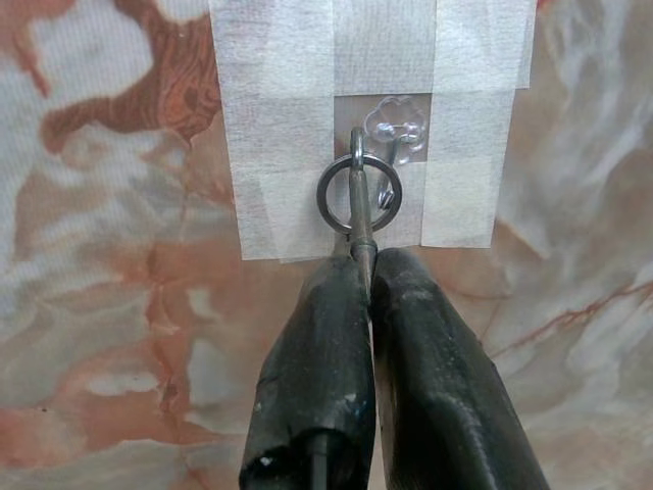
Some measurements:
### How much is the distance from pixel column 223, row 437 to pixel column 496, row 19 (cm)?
About 19.1 cm, straight-line.

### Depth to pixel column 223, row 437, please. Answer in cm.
Somewhere near 17.9 cm.

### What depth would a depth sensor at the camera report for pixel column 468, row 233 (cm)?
The depth is 15.9 cm.

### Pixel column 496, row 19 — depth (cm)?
Close to 12.4 cm.

